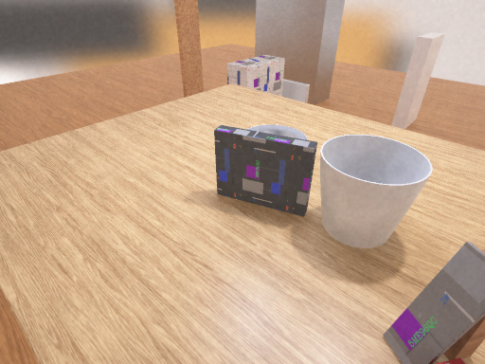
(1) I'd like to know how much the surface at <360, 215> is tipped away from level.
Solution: About 81°
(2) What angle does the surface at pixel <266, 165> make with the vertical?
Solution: About 0°
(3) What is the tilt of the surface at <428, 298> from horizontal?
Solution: About 69°
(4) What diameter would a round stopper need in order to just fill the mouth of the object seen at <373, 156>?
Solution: About 16.9 cm
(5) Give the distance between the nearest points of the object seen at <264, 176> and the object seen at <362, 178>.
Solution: About 1.0 cm
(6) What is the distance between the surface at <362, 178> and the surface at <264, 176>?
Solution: About 19.9 cm
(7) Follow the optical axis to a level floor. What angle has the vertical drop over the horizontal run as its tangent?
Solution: About 33°
